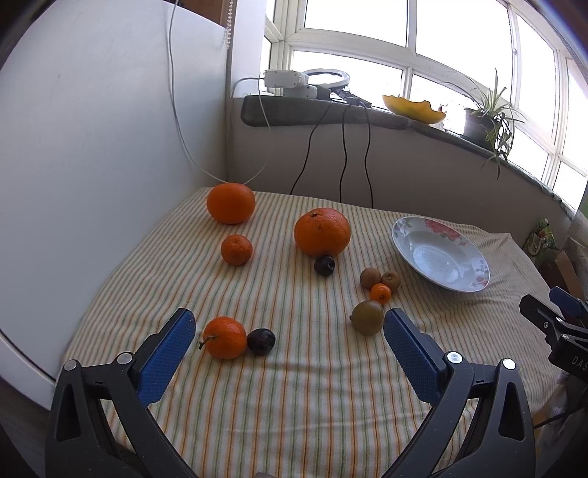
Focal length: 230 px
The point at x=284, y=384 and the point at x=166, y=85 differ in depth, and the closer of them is the point at x=284, y=384.
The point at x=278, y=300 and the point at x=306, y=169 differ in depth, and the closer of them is the point at x=278, y=300.
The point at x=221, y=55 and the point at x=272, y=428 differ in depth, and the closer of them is the point at x=272, y=428.
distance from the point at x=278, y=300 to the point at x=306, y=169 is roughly 0.406 m
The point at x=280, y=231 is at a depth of 0.340 m.
